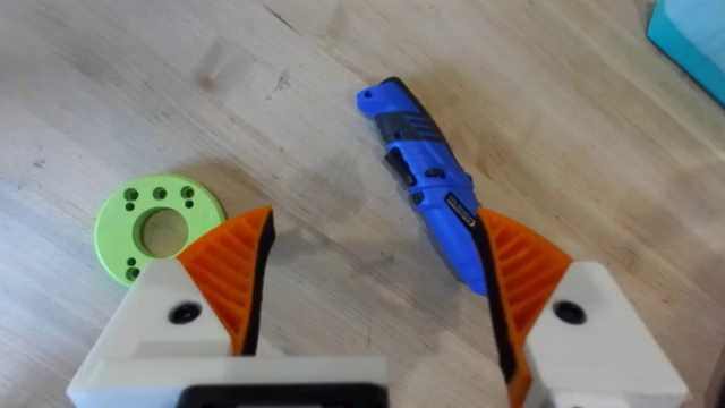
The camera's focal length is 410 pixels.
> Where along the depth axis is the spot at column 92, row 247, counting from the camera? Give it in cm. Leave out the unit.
30.2
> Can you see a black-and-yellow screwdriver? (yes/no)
no
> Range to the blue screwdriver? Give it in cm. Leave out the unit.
32.0
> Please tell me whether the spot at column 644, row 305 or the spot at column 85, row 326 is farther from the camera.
spot at column 644, row 305
